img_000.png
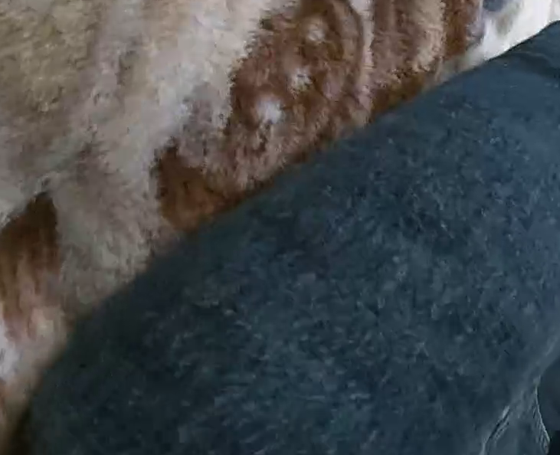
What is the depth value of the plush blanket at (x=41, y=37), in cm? 5.4 cm.
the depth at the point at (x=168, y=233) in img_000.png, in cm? 7.7 cm.
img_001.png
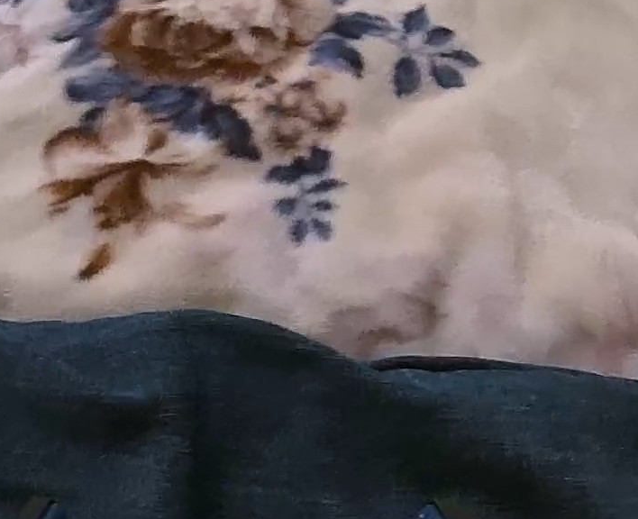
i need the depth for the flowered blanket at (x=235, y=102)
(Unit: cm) 20.0 cm.
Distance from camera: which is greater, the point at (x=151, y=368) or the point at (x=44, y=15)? The point at (x=44, y=15).
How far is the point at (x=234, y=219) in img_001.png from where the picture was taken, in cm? 18.0 cm.
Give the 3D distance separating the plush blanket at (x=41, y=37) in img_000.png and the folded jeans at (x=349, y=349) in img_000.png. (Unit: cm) 6.1 cm.
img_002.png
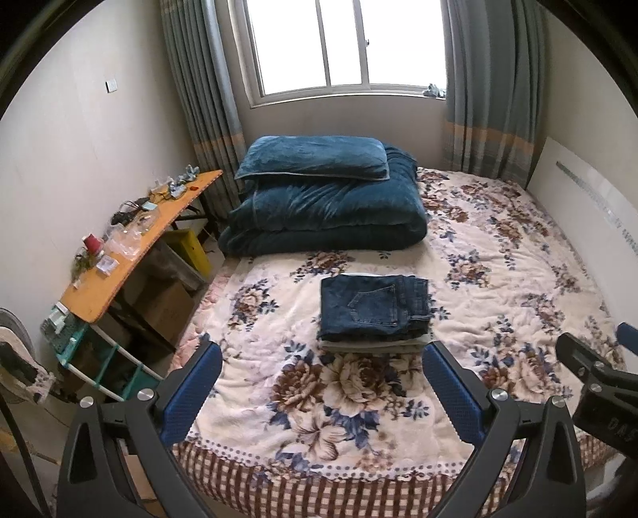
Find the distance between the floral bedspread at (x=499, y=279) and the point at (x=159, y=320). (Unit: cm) 163.7 cm.
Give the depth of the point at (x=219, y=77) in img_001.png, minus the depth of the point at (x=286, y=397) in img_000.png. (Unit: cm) 14.6 cm.
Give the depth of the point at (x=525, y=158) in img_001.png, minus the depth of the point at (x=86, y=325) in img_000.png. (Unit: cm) 13.2 cm.
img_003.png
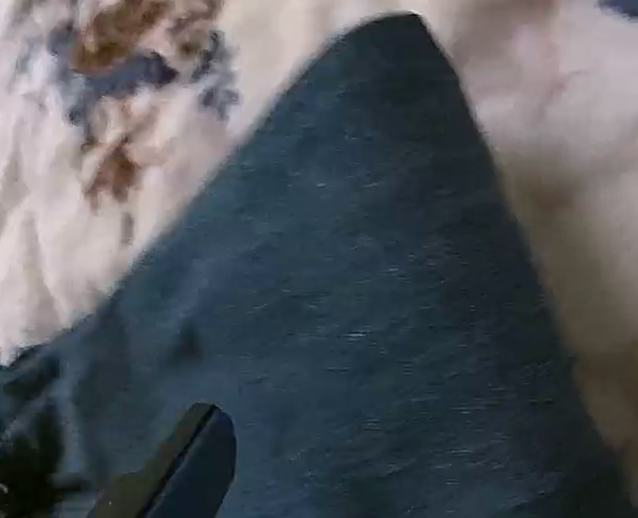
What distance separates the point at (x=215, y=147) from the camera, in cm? 26.1 cm.
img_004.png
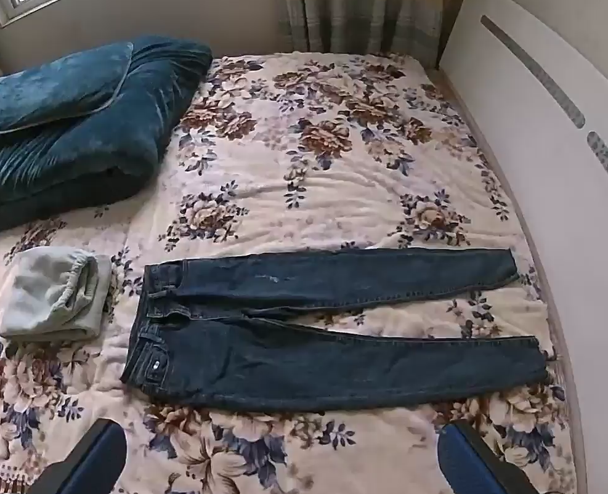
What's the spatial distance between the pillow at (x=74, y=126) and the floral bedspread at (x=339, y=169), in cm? 77.3 cm.
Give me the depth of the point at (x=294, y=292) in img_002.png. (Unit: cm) 80.7 cm.
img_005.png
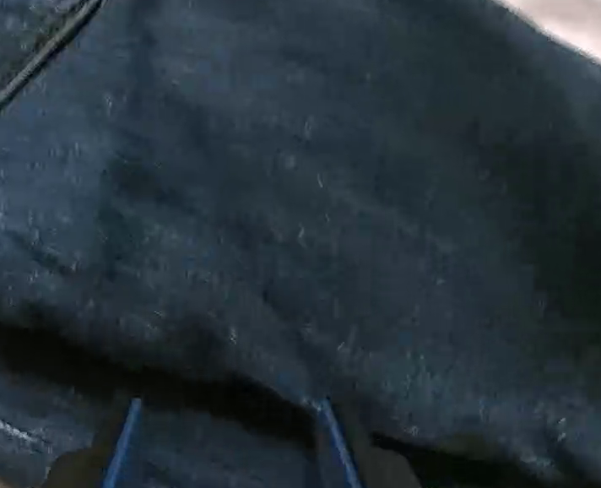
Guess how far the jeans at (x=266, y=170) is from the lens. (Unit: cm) 11.9 cm.
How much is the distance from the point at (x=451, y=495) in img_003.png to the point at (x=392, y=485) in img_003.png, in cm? 1.7 cm.
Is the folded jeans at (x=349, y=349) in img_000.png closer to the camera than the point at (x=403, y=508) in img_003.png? Yes.
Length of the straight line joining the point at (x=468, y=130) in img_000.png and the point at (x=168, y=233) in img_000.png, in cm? 5.6 cm.
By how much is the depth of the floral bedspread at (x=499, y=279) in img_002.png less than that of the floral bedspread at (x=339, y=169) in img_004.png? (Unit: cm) 26.7 cm.
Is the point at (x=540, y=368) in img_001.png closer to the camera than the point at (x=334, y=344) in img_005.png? No.
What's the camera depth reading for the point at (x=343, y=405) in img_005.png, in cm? 10.6 cm.
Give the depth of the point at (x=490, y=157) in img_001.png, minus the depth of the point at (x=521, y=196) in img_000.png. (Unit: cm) 12.4 cm.
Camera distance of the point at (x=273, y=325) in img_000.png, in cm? 6.3 cm.
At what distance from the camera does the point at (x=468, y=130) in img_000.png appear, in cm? 8.1 cm.
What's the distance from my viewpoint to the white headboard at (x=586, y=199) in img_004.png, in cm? 68.9 cm.
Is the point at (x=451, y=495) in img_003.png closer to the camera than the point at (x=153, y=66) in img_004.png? Yes.
